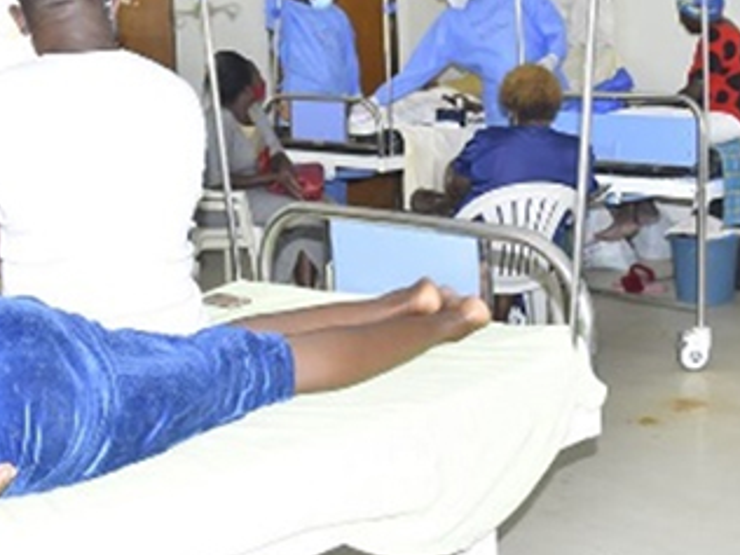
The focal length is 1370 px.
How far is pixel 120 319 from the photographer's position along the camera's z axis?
2158 mm

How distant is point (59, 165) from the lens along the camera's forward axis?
2078 mm

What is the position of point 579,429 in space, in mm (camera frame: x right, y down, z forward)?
(364, 264, 2403)

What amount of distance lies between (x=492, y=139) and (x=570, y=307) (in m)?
1.85

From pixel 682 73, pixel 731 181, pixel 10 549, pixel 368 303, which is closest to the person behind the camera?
pixel 10 549

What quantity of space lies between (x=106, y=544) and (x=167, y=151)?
28.9 inches

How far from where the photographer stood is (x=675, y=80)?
7253 millimetres

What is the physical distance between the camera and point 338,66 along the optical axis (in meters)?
6.68

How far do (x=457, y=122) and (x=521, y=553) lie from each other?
2885 millimetres

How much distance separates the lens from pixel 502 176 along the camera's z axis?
14.1ft

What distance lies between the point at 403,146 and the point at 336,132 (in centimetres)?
42

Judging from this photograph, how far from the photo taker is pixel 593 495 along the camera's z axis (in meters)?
3.67

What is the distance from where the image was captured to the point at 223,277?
21.4 ft

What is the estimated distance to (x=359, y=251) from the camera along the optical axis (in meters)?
2.94

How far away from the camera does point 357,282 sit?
2.96 m

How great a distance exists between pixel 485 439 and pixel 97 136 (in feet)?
2.47

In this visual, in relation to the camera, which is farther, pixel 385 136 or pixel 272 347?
pixel 385 136

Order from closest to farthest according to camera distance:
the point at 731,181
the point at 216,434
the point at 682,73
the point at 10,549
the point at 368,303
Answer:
the point at 10,549 → the point at 216,434 → the point at 368,303 → the point at 731,181 → the point at 682,73

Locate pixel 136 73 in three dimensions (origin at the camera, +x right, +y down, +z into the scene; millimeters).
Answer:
(-365, -319, 2143)

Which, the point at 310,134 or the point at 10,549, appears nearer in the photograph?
the point at 10,549

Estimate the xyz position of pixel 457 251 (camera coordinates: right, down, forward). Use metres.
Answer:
(0.18, -0.05, 2.75)

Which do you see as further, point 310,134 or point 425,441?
point 310,134

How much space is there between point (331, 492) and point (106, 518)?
0.34m
